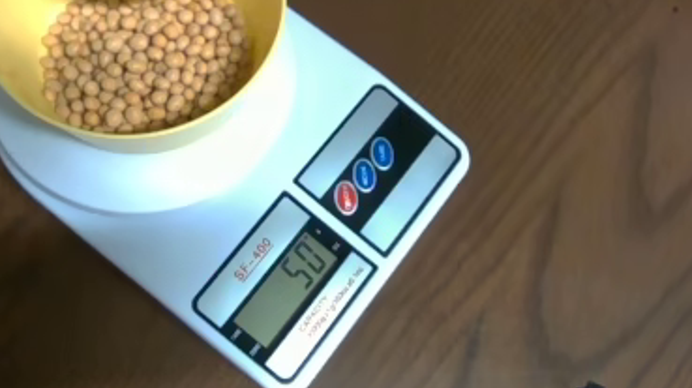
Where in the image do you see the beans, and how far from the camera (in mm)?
[137, 62], 253 mm

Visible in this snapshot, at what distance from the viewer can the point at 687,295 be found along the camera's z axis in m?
0.317

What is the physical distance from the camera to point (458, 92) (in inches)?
13.21

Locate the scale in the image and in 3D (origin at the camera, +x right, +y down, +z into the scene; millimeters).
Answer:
(169, 237), at (-78, 19, 261)

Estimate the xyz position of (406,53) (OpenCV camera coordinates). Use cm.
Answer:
(3.1, -7.6, 33.9)

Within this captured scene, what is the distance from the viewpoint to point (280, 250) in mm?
271

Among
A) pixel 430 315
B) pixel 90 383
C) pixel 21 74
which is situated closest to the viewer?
pixel 21 74

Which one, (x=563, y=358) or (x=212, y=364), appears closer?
(x=212, y=364)

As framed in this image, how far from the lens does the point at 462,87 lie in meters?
0.337

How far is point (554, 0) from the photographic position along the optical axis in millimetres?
365

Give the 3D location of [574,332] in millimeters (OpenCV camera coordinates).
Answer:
(109, 67, 301)

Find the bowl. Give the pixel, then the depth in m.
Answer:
[263, 21], 0.256 m

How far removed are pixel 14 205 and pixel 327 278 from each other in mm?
154

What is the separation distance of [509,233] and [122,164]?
188mm

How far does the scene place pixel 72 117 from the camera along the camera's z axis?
24.4cm

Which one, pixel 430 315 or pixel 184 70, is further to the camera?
pixel 430 315

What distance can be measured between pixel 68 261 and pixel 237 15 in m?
0.138

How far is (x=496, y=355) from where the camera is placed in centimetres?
29.1

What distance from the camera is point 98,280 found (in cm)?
27.3

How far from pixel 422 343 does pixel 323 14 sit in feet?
0.601
